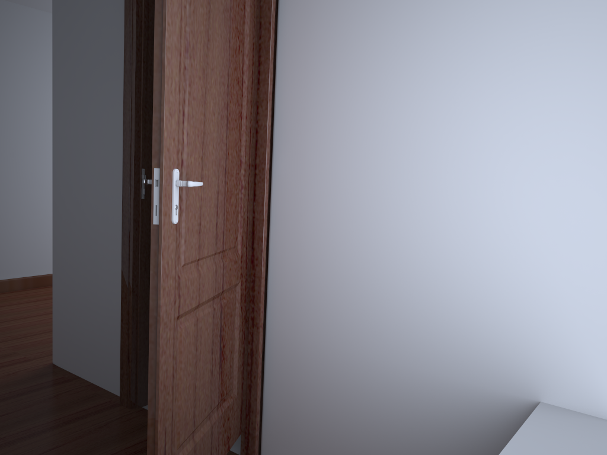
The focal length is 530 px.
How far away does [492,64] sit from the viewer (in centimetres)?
143

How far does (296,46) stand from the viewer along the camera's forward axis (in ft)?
5.99

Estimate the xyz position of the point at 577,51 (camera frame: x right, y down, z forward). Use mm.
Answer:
(677, -436, 1301)

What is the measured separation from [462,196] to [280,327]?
0.83 meters

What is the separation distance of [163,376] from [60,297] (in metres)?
1.84

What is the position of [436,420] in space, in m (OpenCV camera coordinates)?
(0.40, 0.58, 1.58)

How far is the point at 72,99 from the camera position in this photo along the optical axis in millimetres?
2714

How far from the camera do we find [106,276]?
260 cm

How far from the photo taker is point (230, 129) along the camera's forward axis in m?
1.69

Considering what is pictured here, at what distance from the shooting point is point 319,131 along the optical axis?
70.1 inches

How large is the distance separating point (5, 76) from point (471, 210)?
438 cm

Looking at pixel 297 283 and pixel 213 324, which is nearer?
pixel 213 324

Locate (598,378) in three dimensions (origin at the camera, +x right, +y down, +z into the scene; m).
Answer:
(0.73, 0.38, 1.31)

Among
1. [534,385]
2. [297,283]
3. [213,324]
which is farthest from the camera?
[297,283]

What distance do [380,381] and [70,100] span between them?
6.97 feet

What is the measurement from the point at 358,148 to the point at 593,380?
3.02 feet

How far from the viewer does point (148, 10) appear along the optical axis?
232cm

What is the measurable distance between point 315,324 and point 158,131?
0.90 m

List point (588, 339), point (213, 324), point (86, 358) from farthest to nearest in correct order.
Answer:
point (86, 358) > point (213, 324) > point (588, 339)

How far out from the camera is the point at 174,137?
51.4 inches

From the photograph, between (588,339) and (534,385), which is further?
(534,385)

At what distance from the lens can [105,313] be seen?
2.62 meters
